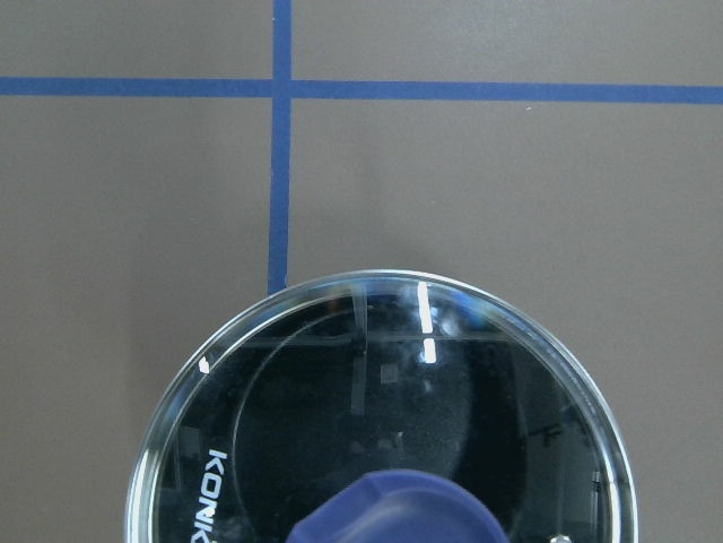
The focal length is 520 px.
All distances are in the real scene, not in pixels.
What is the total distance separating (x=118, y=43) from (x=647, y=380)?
0.342 meters

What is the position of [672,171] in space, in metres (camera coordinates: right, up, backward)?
(0.172, 0.056, -0.288)

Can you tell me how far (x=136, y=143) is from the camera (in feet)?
0.936

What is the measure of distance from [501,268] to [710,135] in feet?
0.459

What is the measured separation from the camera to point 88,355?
277mm

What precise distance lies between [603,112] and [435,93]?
0.094m

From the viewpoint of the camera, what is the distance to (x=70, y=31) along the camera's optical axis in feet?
0.948

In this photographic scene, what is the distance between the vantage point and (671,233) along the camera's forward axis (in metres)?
0.286

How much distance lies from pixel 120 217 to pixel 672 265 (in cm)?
30.0

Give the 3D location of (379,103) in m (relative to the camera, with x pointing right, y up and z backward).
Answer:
(0.010, 0.094, -0.289)

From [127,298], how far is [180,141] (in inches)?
3.50

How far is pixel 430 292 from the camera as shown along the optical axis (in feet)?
0.752

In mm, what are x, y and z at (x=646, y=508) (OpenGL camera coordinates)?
(151, -124, -276)

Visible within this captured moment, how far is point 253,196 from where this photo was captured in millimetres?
284

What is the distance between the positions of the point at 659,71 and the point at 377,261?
190 millimetres

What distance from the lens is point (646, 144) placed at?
0.949 feet

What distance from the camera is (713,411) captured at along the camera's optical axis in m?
0.280

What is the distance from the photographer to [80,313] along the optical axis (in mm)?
278
